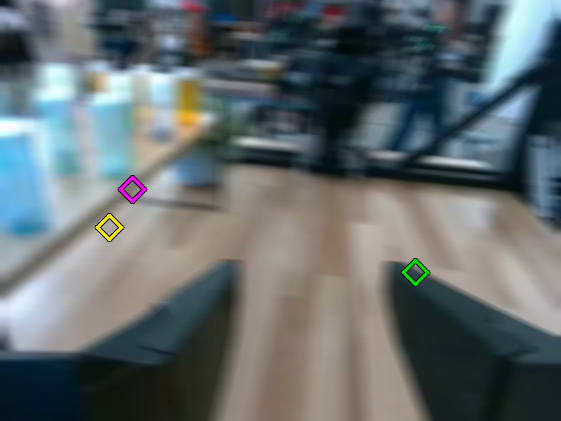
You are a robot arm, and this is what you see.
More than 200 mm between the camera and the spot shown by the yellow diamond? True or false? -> true
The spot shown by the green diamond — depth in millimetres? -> around 98 mm
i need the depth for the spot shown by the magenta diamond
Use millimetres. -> around 306 mm
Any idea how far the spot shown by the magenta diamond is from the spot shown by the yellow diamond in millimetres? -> around 246 mm
